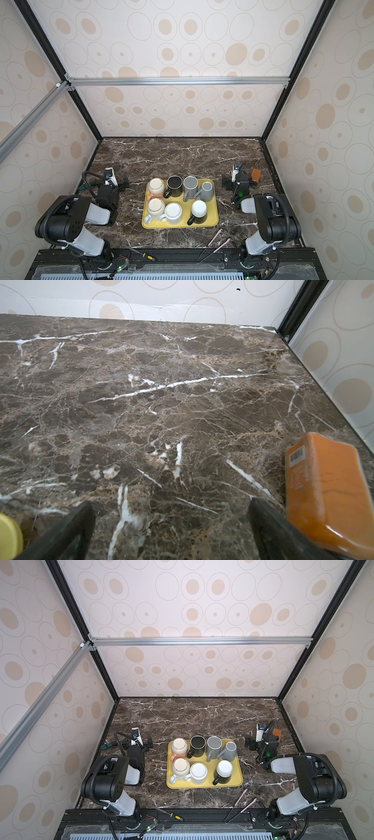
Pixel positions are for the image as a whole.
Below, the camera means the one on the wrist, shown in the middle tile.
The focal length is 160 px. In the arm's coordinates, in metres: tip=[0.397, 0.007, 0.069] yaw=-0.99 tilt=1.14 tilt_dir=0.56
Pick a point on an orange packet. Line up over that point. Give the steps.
Orange packet: at (329, 497)
Going straight down, the gripper lands at: (167, 521)
Gap right in the image ≈ 0.121 m
Gap up in the image ≈ 0.010 m
Image right, in the arm's axes = (cos(yaw), sin(yaw)) = (cos(-0.99), sin(-0.99)) = (0.549, -0.836)
Image up, in the arm's axes = (-sin(yaw), cos(yaw)) = (0.836, 0.549)
Move = gap right · image right + gap up · image up = 0.121 · (0.549, -0.836) + 0.010 · (0.836, 0.549) = (0.075, -0.096) m
Target = tip + move = (0.397, 0.007) + (0.075, -0.096) = (0.472, -0.089) m
Length of the move = √(0.075² + (-0.096)²) = 0.122 m
Lined up already (within 0.02 m)? 0.122 ≥ 0.02, so no
